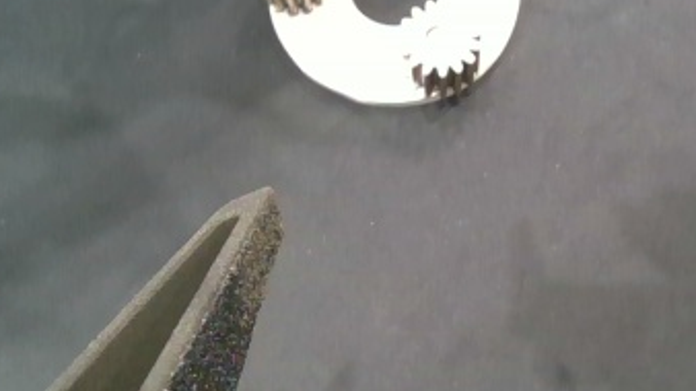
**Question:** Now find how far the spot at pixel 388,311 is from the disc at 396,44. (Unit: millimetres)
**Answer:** 143 mm

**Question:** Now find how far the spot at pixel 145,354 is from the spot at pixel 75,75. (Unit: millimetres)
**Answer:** 333 mm

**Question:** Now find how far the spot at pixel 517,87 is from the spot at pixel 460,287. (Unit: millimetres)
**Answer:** 114 mm

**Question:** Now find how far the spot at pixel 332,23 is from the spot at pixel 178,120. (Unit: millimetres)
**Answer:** 96 mm

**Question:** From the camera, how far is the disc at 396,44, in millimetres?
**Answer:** 366 mm

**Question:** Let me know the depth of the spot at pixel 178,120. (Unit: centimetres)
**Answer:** 37.7 cm

